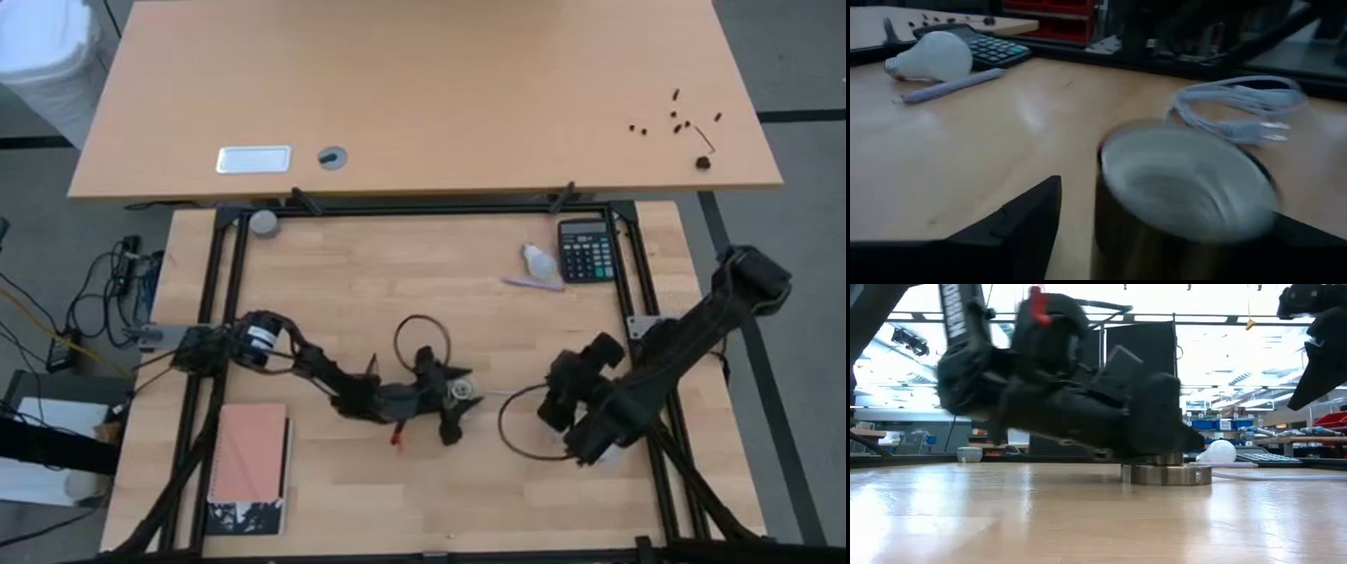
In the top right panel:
(1) Tell me which of pixel x=1008, y=50 and the pen seen at x=947, y=86 sits nearer to the lens.
Solution: The pen seen at x=947, y=86
(2) Find the distance between pixel x=944, y=135 and the camera.
Solution: 21.8 centimeters
(3) Estimate the camera's range to pixel x=878, y=101.
Solution: 27.1 centimeters
(4) Estimate depth: pixel x=950, y=171.
Solution: 17.6 centimeters
(5) Estimate the true distance between pixel x=950, y=171 and the pen seen at x=947, y=86.
Solution: 16.8 centimeters
